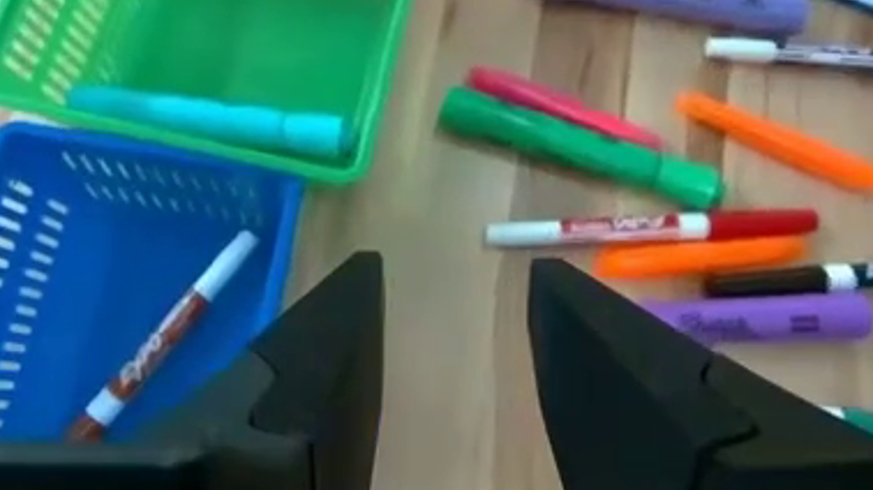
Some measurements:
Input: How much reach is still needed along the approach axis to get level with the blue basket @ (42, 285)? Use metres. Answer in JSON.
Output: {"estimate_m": 0.165}
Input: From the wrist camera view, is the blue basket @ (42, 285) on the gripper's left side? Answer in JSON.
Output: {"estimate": true}
